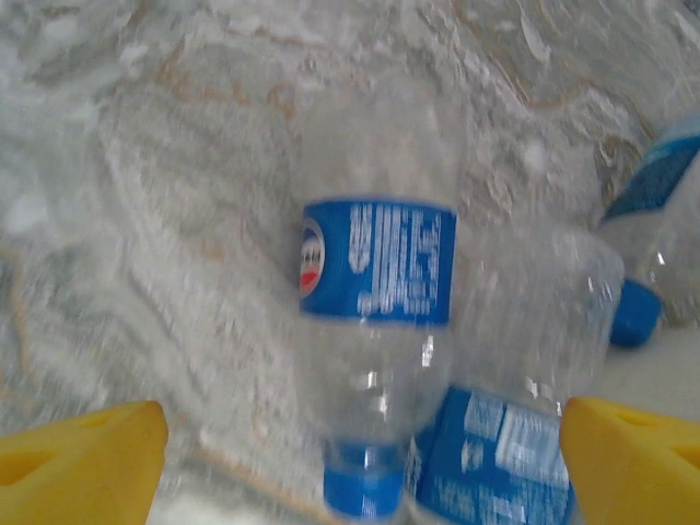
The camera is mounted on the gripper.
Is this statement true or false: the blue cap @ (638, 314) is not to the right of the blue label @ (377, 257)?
false

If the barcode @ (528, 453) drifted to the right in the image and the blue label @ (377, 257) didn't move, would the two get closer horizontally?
no

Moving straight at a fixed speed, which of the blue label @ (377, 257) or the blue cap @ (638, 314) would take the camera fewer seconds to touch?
the blue label

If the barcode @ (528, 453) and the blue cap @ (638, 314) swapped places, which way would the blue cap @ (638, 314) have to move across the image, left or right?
left

